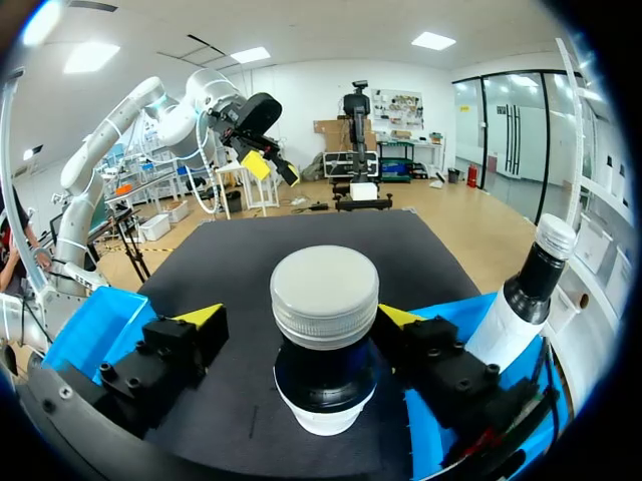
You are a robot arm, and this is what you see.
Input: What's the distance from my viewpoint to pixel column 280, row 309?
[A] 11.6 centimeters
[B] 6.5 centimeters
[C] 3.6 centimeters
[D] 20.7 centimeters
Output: B
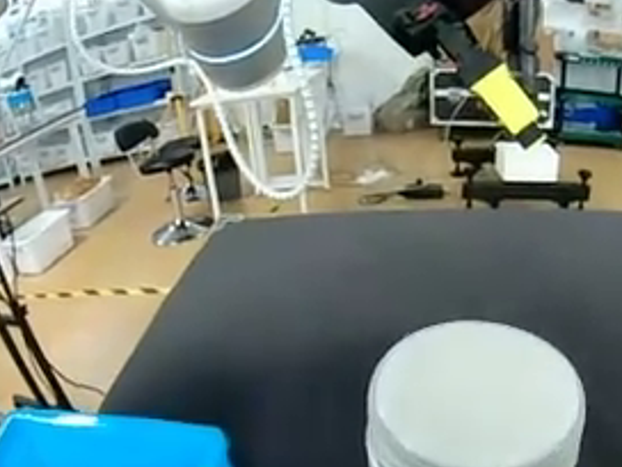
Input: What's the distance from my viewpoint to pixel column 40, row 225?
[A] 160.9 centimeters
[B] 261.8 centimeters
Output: B
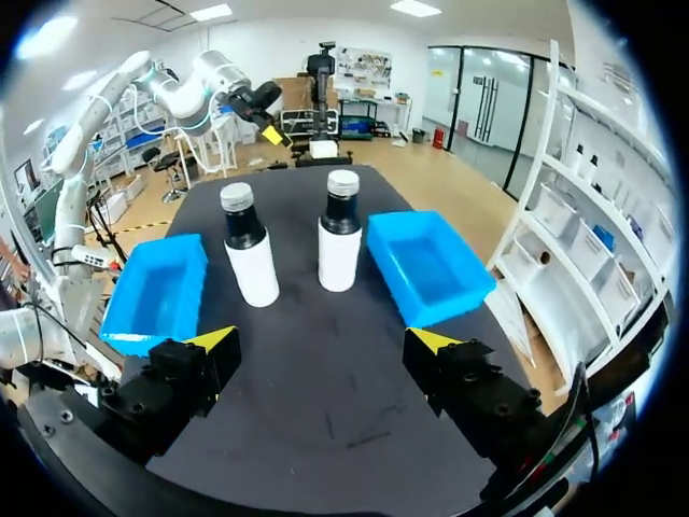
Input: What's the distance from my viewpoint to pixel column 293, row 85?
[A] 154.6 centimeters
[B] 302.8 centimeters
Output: B
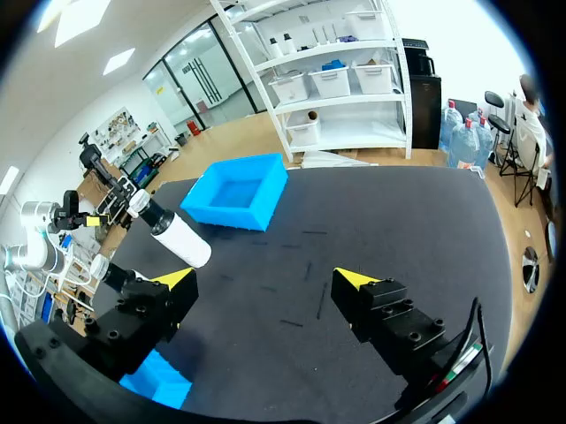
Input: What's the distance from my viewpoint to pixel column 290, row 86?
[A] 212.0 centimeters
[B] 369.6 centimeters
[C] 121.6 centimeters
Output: C
